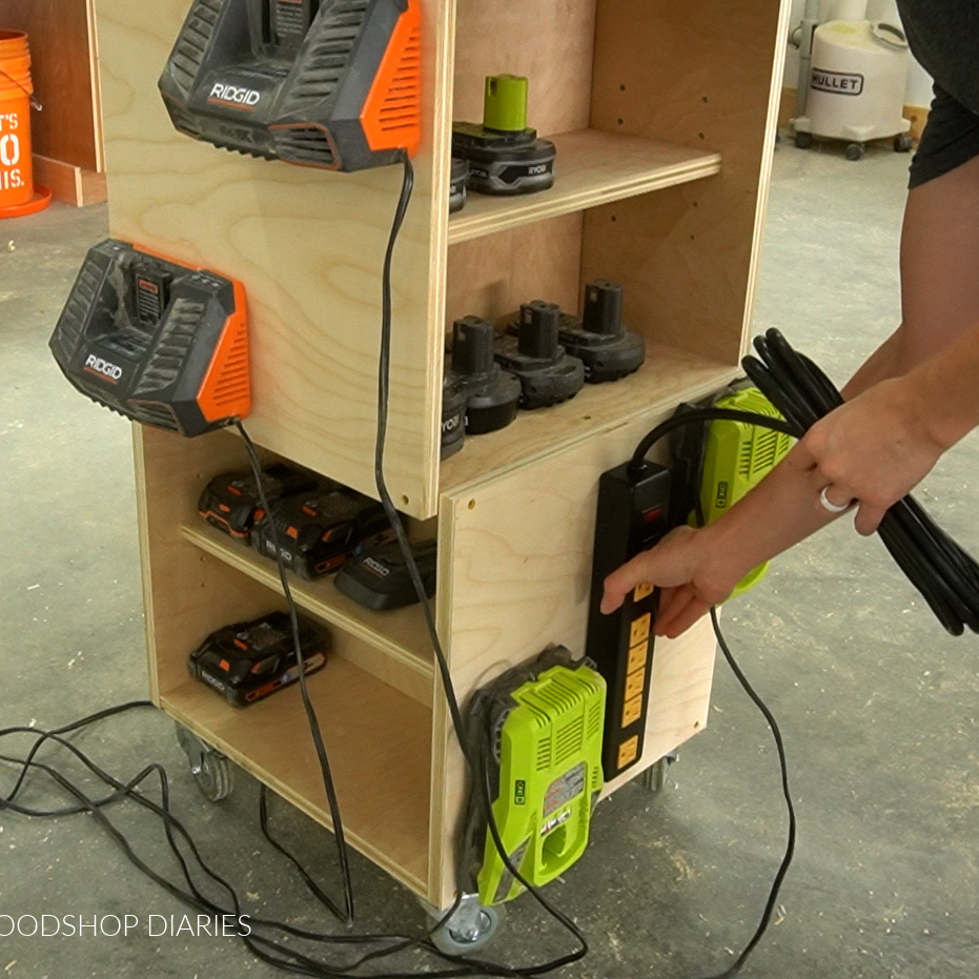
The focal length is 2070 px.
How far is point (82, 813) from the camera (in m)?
1.885
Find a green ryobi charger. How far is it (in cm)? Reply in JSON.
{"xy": [534, 773], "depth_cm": 163.6}
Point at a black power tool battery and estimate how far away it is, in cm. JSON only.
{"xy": [258, 656], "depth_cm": 191.0}
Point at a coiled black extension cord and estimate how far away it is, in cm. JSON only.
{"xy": [900, 521], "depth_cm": 157.0}
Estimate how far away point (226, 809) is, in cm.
191.1
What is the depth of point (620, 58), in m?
1.891
